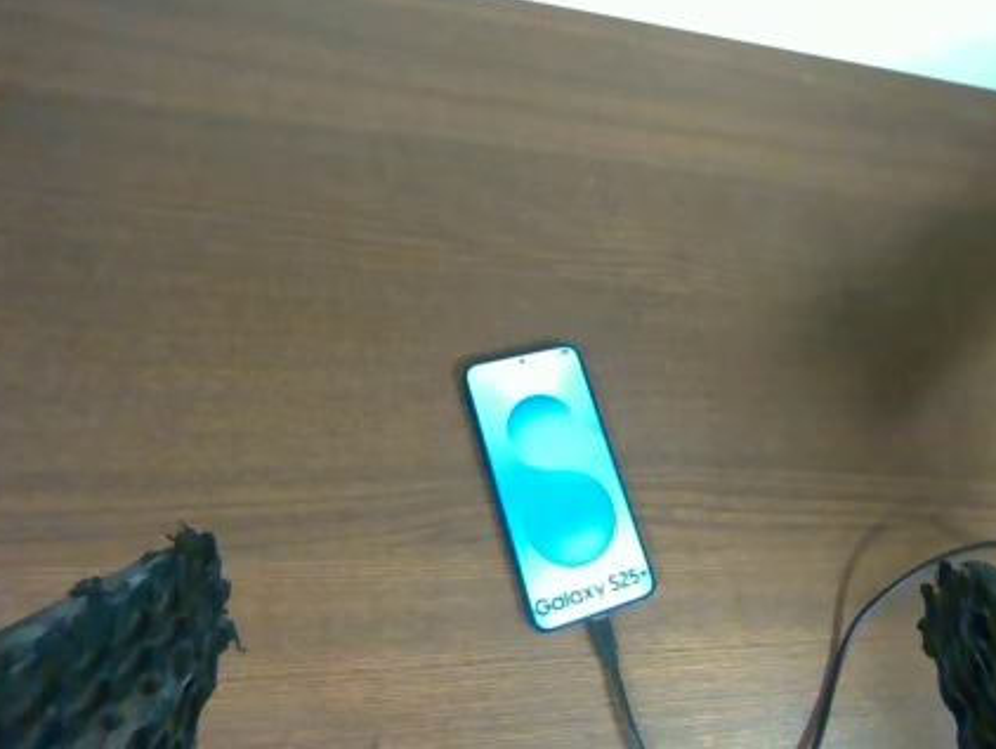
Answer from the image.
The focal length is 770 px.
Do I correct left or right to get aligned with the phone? left
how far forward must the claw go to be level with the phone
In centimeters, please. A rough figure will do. 30
